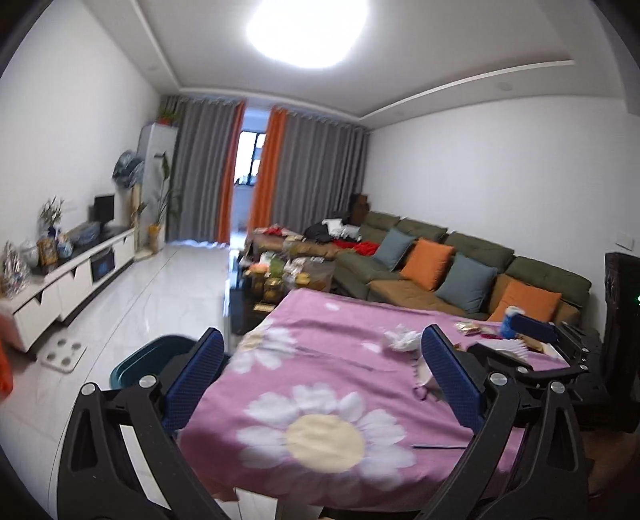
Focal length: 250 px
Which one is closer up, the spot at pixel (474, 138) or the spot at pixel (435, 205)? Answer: the spot at pixel (474, 138)
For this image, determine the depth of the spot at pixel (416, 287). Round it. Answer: 6 ft
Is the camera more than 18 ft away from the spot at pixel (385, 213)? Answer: no
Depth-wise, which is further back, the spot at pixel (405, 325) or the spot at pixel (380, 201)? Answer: the spot at pixel (380, 201)
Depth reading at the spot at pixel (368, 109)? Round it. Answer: 10 ft
